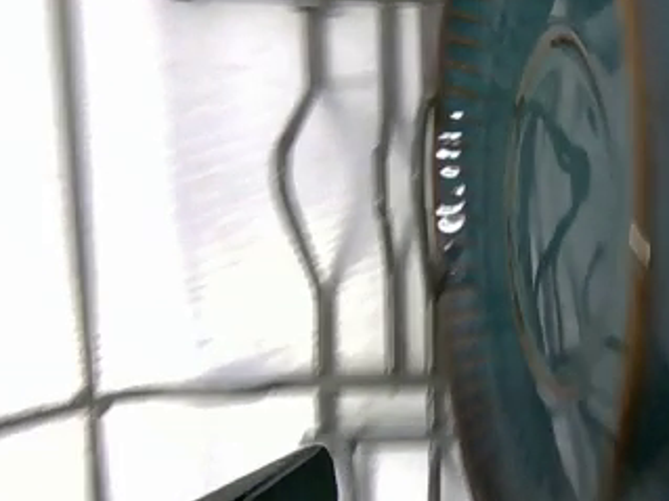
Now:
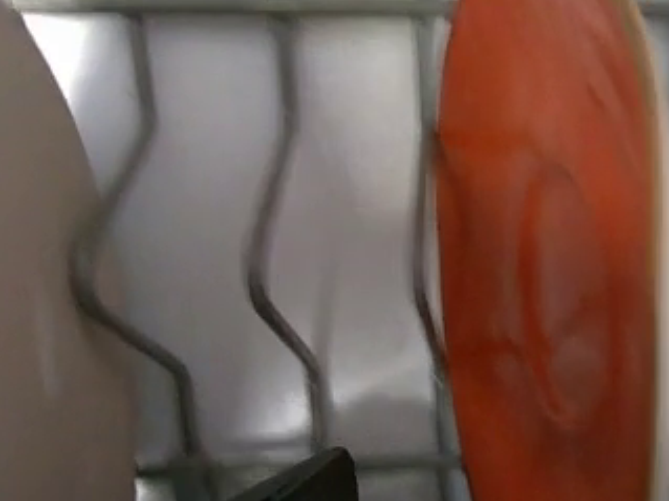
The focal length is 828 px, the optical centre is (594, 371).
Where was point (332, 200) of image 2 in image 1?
out of view
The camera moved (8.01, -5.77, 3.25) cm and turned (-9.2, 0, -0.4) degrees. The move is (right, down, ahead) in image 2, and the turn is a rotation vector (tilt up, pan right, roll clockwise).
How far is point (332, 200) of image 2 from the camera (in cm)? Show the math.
In image 1: out of view, so can't triangulate
Estimated depth ≈ 18.4 cm
